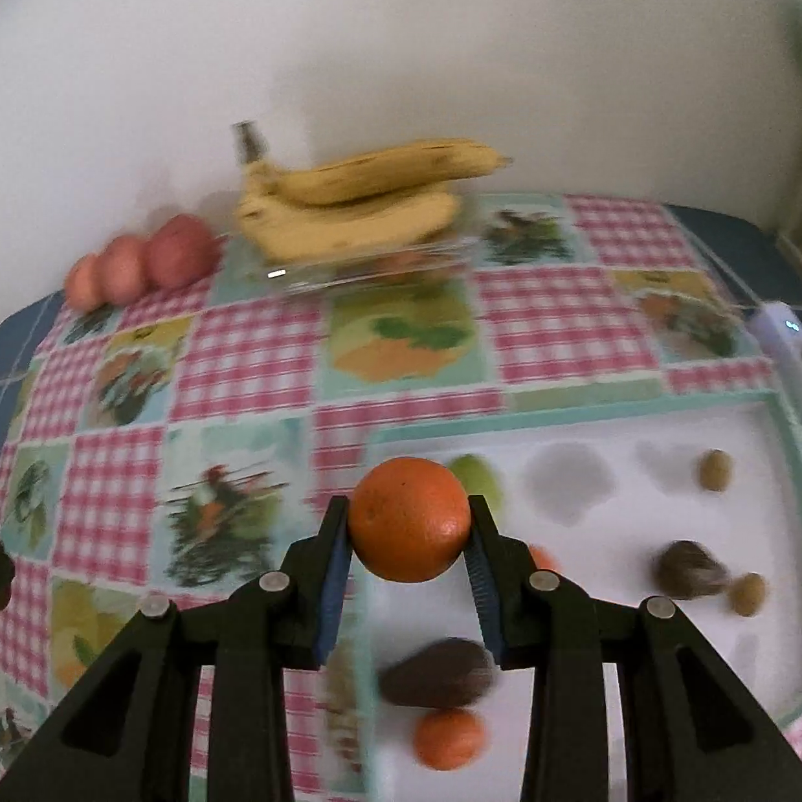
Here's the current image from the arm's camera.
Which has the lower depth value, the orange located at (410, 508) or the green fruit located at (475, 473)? Pretty sure it's the orange.
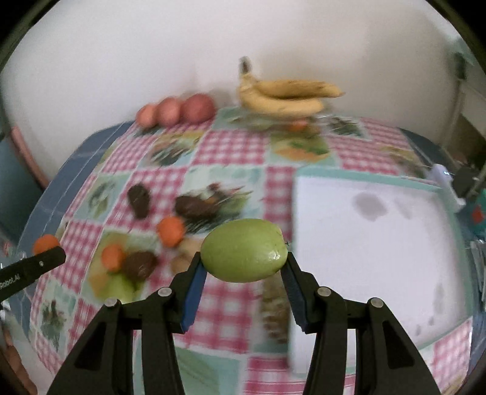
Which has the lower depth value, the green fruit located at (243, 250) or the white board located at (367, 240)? Pretty sure it's the green fruit.
